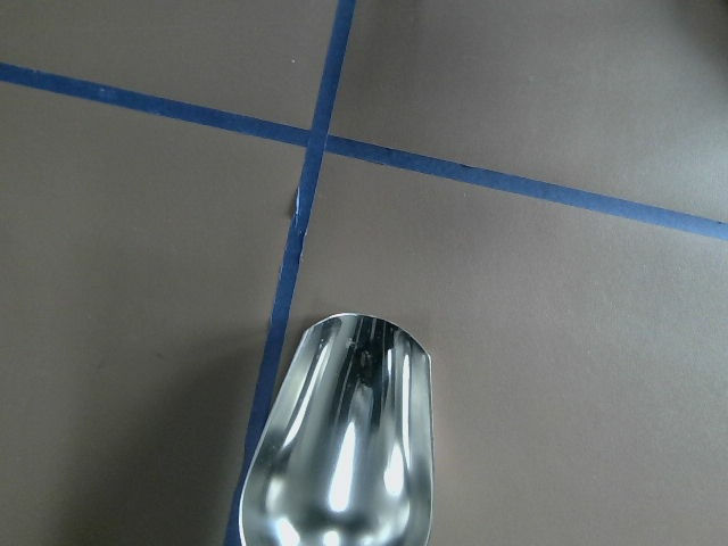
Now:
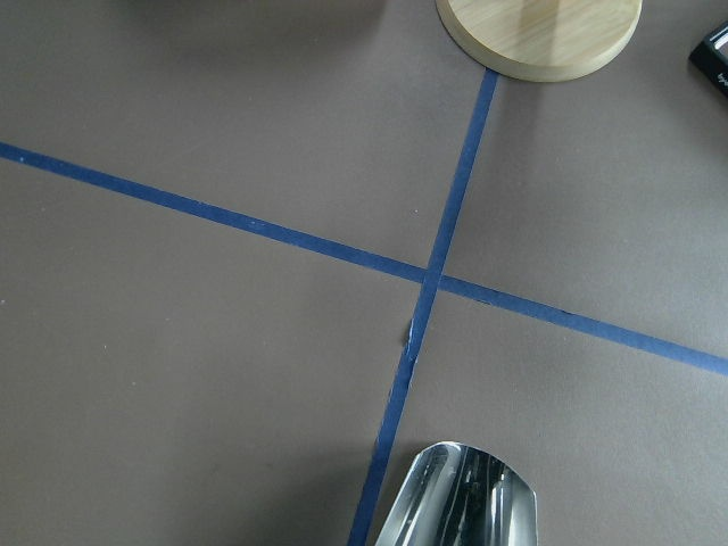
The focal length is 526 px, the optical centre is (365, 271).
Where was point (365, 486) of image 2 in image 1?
[262, 365]
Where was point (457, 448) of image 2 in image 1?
[352, 319]
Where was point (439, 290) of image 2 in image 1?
[326, 153]
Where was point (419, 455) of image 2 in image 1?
[309, 329]
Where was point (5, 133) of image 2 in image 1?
out of view
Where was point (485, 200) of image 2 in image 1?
[372, 43]
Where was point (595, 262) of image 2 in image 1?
[497, 106]
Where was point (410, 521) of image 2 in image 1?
[303, 396]
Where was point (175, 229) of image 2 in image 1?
[12, 106]
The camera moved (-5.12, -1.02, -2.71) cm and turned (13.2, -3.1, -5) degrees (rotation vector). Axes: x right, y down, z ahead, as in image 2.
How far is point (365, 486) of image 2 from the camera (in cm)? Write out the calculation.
In image 1: (262, 365)
Lens distortion: small
Corrected for the turn = (262, 365) rotated by (-13.2, 3.1, 5) degrees = (272, 487)
Shift in x = 272 − 365 = -93 px
Pixels from centre = 272 − 365 = -93 px
Depth = (focal length × move right − pixels from centre × move ahead) ÷ shift = (526 × (-5.12) − (-93) × (-2.71)) ÷ (-93) = (-2693.12 − 252.03) ÷ (-93) = -2945.15 ÷ (-93) = 31.7 cm
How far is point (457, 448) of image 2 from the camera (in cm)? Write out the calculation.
In image 1: (352, 319)
Lens distortion: small
Corrected for the turn = (352, 319) rotated by (-13.2, 3.1, 5) degrees = (371, 446)
Shift in x = 371 − 457 = -86 px
Pixels from centre = 371 − 365 = 6 px
Depth = (focal length × move right − pixels from centre × move ahead) ÷ shift = (526 × (-5.12) − 6 × (-2.71)) ÷ (-86) = (-2693.12 − (-16.26)) ÷ (-86) = -2676.86 ÷ (-86) = 31.1 cm
